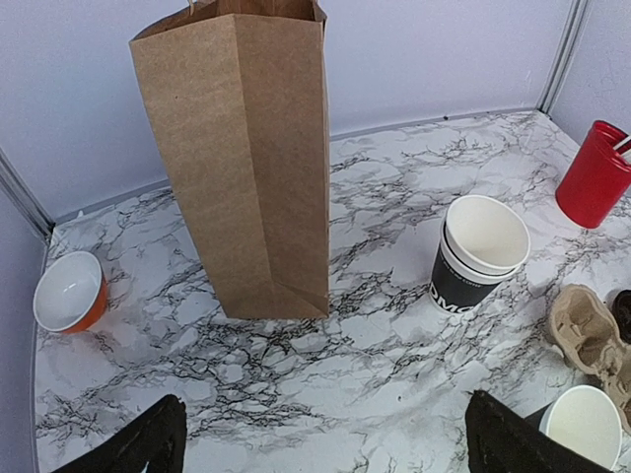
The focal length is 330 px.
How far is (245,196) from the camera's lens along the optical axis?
248 millimetres

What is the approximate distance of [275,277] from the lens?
0.33 metres

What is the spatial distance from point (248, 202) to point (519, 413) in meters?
0.35

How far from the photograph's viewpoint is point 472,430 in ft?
0.28

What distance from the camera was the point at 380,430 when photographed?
294mm

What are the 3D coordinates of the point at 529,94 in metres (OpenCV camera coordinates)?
(0.531, -0.379, 0.677)

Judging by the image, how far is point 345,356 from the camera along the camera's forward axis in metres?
0.34

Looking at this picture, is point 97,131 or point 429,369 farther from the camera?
point 97,131

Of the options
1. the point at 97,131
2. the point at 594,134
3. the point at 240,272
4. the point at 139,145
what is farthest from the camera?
the point at 139,145

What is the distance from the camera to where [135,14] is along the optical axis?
327mm

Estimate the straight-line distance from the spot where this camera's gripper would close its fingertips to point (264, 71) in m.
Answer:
0.17

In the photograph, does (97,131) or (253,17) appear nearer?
(253,17)

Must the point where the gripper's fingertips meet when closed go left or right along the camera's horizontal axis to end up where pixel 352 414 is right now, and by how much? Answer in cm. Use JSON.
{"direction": "right", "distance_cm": 3.0}

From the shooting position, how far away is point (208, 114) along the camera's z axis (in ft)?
0.60

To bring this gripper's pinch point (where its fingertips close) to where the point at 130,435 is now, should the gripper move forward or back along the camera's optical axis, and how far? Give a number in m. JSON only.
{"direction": "back", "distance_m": 0.027}

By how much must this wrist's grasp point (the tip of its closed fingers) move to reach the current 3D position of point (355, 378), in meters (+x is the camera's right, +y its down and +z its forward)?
(0.035, 0.090, 0.236)

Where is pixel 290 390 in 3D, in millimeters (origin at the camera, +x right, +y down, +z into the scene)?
(-32, 154, 323)

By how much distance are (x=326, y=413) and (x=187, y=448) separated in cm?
15.2

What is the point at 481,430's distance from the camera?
3.15 inches

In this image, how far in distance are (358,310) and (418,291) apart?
3.09 inches

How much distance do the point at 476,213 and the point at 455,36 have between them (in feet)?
1.36

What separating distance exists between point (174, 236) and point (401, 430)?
15.23 inches

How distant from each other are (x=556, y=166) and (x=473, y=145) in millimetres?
186

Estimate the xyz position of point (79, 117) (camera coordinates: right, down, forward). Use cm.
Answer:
(-37.7, -19.5, 39.9)

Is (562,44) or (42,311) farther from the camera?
(562,44)

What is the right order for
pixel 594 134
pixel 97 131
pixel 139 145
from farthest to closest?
pixel 139 145 > pixel 97 131 > pixel 594 134

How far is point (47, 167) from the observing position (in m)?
0.43
